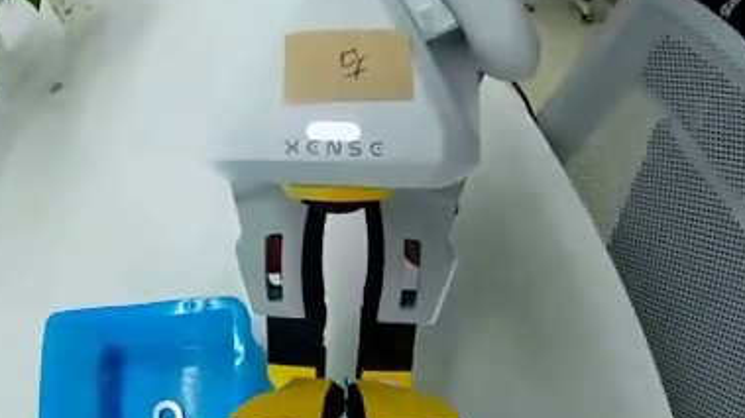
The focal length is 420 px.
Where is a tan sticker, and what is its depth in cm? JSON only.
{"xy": [329, 63], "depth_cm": 7.8}
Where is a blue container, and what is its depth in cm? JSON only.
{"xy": [142, 383], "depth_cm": 20.8}
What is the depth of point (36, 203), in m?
0.301
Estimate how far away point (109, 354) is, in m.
0.214
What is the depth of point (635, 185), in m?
0.272
